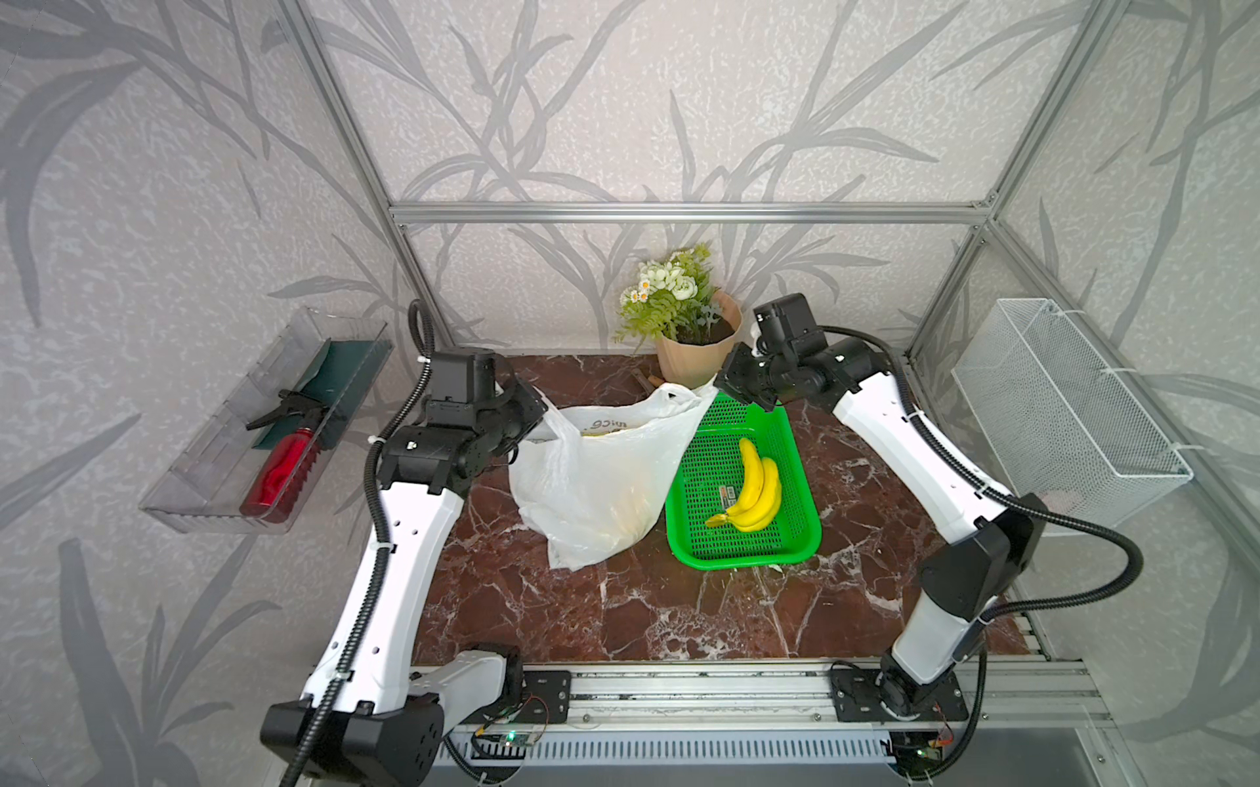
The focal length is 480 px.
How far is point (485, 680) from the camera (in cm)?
60.2
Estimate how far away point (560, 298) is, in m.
1.15
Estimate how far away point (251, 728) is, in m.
0.67
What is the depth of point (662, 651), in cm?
79.6
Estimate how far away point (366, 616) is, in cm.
39.3
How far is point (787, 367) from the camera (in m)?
0.62
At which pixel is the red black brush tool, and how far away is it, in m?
(278, 481), 0.598 m
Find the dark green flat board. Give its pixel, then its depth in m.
(340, 370), 0.778 m
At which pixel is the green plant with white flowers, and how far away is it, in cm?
(674, 296), 92.6 cm
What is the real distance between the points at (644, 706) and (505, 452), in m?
0.45
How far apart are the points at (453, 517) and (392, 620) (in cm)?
9.8
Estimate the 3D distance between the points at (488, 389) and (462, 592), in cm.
49.9
